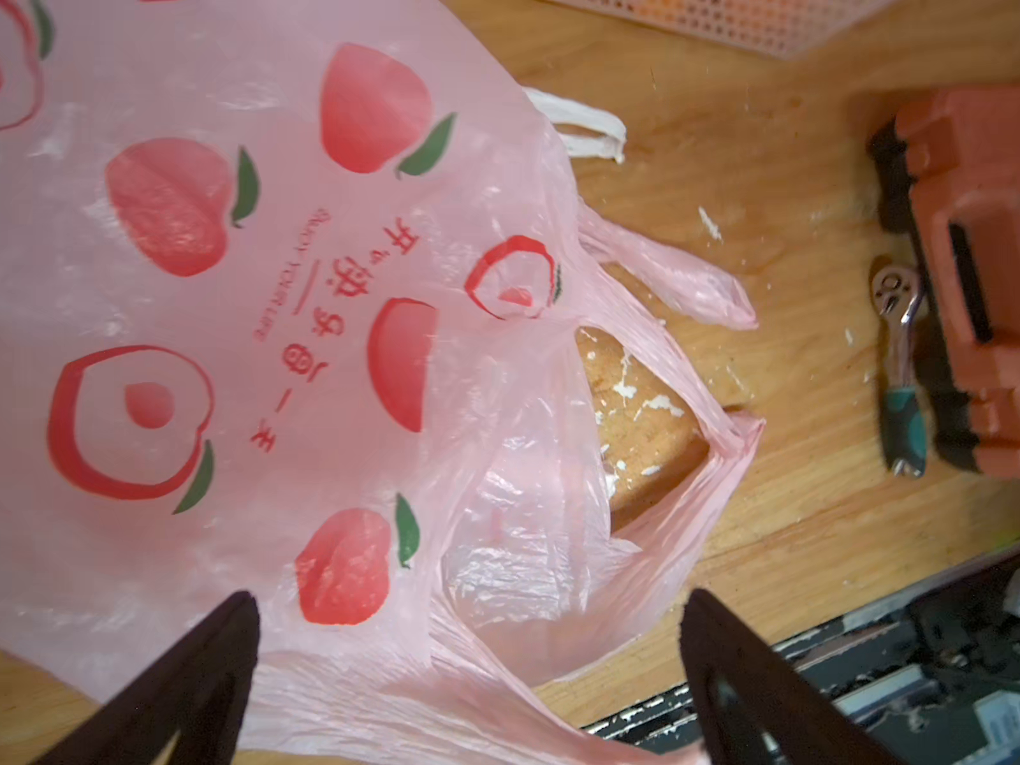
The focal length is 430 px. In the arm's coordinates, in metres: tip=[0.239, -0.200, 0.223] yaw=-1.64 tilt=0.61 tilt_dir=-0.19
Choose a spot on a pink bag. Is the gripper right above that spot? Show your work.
Pink bag: at (88, 410)
Where the gripper would land: (443, 488)
Error right in the picture ≈ -0.155 m
Error up in the picture ≈ 0.045 m
Picture right, in the arm's axes = (cos(yaw), sin(yaw)) = (cos(-1.64), sin(-1.64)) = (-0.069, -0.998)
Picture up, in the arm's axes = (-sin(yaw), cos(yaw)) = (0.998, -0.069)
Move = error right × picture right + error up × picture up = -0.155 × (-0.069, -0.998) + 0.045 × (0.998, -0.069) = (0.056, 0.152) m
Target = tip + move = (0.239, -0.200) + (0.056, 0.152) = (0.295, -0.048) m
Length of the move = √(0.056² + 0.152²) = 0.162 m
Lined up (within 0.02 m)? 0.162 ≥ 0.02, so no
